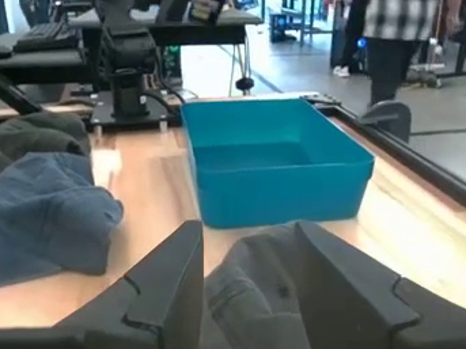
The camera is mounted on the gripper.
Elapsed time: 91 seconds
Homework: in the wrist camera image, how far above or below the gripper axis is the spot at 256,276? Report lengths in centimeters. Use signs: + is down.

12.5

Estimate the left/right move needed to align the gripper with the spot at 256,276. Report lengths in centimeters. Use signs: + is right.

2.0

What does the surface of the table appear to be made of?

The table surface appears to be made of light-coloured wood.

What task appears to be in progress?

The gripper appears to be handling fabric items, possibly to place them in the container.

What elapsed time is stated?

91 seconds

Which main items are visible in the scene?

Teal bin, folded or crumpled fabric items, robot arm, table, gripper fingers, person

